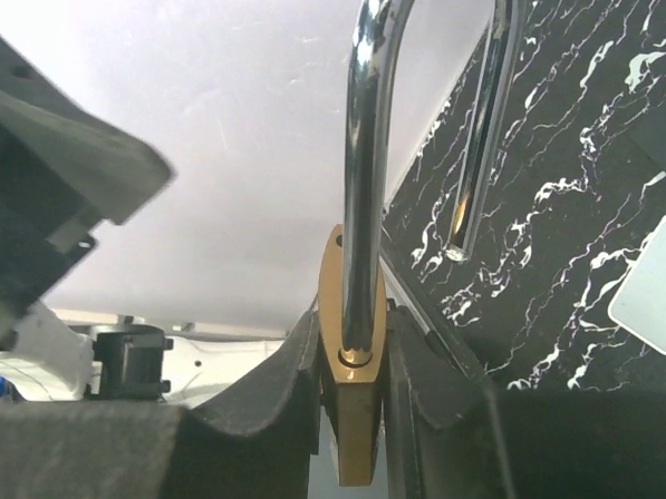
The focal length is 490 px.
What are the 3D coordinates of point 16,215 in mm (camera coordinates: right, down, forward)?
(-124, -13, 197)

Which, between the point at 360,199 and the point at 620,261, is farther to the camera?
the point at 620,261

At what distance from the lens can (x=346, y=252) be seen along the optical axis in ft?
0.328

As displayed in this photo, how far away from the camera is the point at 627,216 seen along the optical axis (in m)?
0.444

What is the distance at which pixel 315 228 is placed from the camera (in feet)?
2.835

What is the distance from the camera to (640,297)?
1.310ft

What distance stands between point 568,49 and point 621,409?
0.613 meters

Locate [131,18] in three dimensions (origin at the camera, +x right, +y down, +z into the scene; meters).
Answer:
(-0.240, -0.277, 0.593)

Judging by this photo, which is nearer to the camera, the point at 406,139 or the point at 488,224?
the point at 488,224

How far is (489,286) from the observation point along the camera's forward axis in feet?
1.899

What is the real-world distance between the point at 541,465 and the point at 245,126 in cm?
72.5

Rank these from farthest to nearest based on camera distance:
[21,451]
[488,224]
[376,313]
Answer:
[488,224], [376,313], [21,451]

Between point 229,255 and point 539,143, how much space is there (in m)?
0.525

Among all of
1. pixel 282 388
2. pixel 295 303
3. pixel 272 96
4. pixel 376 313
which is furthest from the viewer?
pixel 295 303

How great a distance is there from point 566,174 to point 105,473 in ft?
1.837

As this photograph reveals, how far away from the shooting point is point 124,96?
64.1 cm

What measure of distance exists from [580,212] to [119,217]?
451 millimetres

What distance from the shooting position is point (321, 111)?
0.739 m

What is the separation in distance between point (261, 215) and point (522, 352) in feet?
1.544

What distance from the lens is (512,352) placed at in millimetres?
532

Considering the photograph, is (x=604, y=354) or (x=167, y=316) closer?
(x=604, y=354)

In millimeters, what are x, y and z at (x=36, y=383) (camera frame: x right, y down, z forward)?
(-262, 119, 439)

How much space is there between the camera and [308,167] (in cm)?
78.7
